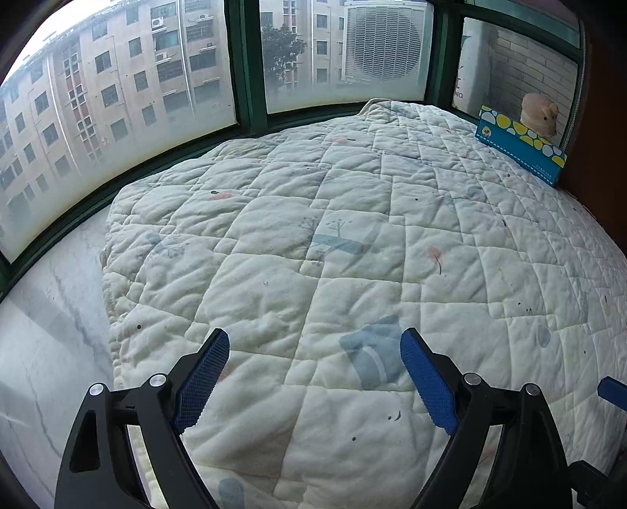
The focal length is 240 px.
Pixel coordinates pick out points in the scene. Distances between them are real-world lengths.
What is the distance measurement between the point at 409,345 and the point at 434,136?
456 mm

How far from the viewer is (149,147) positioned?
0.966 feet

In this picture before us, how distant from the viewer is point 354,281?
16.6 cm

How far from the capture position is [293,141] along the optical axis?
1.078ft

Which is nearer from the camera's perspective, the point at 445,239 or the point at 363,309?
the point at 363,309

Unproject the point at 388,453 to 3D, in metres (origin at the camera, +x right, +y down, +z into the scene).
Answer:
(0.039, 0.096, 0.092)

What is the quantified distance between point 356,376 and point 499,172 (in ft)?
1.38

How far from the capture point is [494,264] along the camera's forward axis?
17.5 centimetres

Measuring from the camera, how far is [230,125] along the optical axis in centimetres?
35.8

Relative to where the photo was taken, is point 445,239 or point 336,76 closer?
point 445,239

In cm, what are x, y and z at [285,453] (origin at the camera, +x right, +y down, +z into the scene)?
(-1.4, 9.3, 9.3)

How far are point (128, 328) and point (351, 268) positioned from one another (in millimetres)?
174

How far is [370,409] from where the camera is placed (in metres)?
0.11

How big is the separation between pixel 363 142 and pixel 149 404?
1.264ft

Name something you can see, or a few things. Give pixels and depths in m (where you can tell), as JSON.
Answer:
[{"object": "blue box", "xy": [520, 147]}, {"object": "plush toy", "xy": [539, 116]}, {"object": "quilt", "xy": [352, 250], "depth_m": 0.184}]

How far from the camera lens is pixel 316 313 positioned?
0.15 meters

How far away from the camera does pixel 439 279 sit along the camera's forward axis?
0.545 feet

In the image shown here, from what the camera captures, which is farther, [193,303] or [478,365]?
[193,303]
